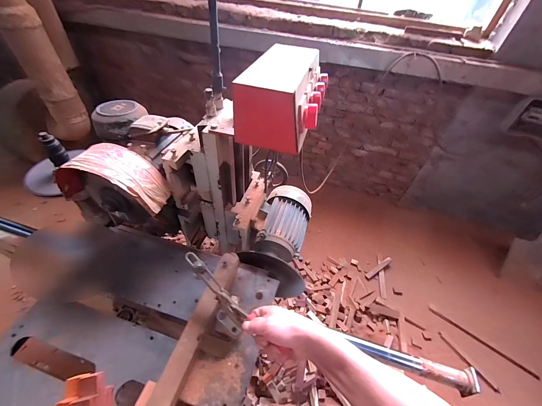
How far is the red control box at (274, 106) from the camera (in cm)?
58.6
